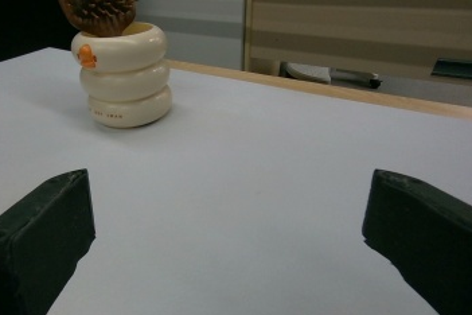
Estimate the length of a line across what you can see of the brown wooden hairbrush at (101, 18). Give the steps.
Physical span ~ 6.9 cm
Opposite edges: (67, 18), (133, 18)
Span in the image = 133 - 67 = 66 px
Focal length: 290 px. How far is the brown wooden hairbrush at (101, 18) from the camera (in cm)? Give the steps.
Depth = focal length * physical span / span in the image = 290 * 6.9 / 66 = 30.3 cm
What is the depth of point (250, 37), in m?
1.458
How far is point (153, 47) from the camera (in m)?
0.303
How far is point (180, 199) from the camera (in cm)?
24.3
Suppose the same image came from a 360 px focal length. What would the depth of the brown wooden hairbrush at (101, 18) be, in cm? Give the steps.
Depth = focal length * physical span / span in the image = 360 * 6.9 / 66 = 37.6 cm
